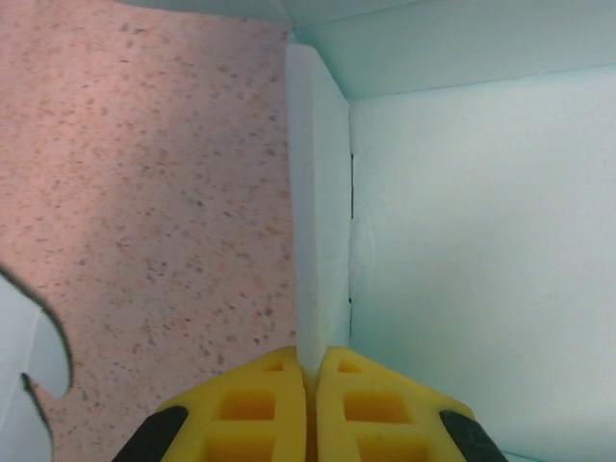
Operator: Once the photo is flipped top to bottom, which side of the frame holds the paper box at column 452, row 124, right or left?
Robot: right
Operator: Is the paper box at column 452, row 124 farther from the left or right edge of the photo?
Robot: left
